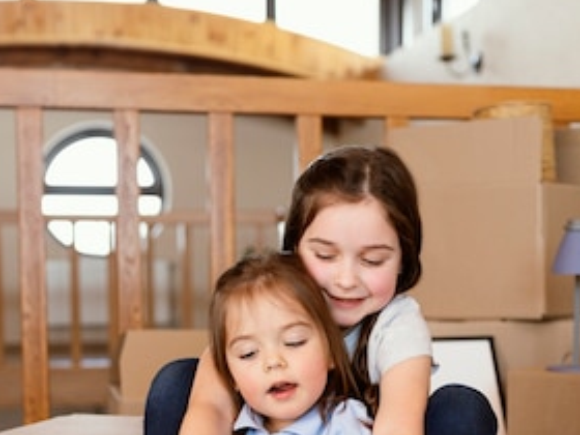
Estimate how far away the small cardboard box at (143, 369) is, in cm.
260.9
